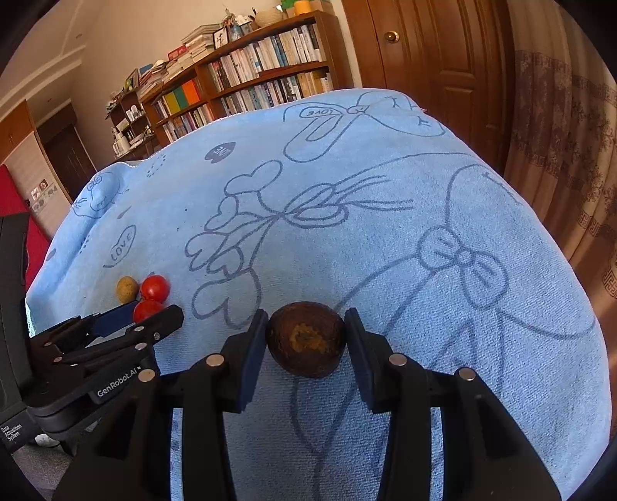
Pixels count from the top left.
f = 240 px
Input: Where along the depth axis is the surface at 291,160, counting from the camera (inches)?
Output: 10.9
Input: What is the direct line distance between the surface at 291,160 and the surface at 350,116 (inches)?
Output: 5.0
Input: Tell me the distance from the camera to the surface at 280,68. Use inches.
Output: 36.7
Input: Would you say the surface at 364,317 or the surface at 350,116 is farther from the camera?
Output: surface at 350,116
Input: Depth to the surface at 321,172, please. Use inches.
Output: 9.7
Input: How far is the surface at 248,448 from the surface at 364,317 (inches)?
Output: 4.0
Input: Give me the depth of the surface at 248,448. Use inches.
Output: 3.7
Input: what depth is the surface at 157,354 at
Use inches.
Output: 5.7
